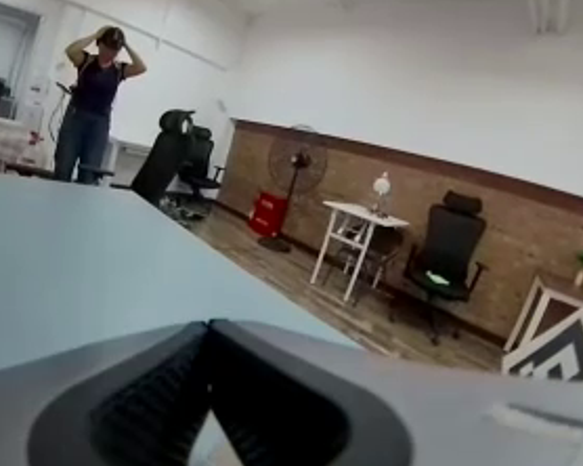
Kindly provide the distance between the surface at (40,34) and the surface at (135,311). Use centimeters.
I'd say 500.1 centimeters.

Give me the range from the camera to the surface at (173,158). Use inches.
Roughly 62.0 inches from the viewpoint.

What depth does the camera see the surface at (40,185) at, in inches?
Its depth is about 27.5 inches.

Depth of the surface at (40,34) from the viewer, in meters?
2.914 meters from the camera.

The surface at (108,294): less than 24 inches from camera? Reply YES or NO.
YES

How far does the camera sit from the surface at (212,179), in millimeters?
I'd say 4393 millimeters.

